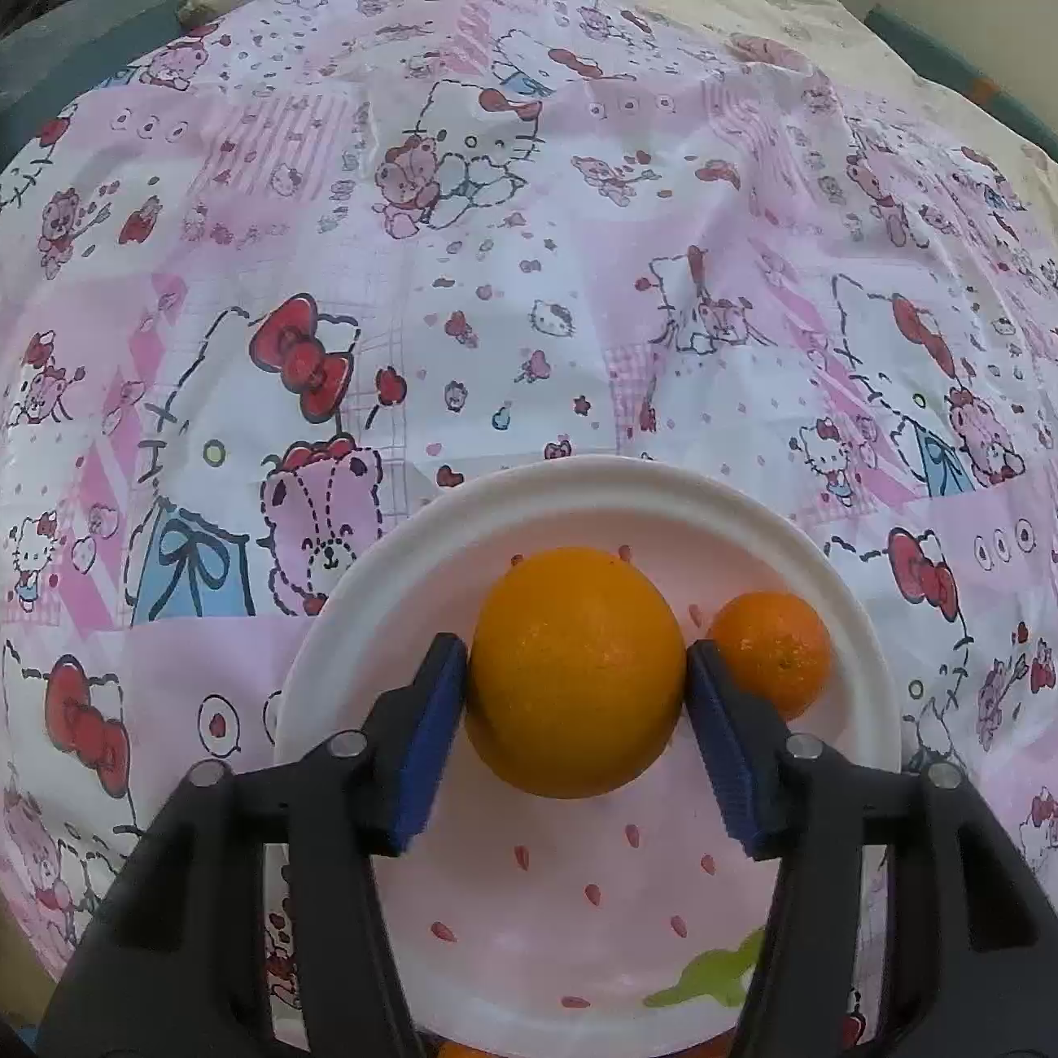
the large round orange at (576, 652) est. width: 5 centimetres
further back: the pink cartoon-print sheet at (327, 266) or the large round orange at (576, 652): The pink cartoon-print sheet
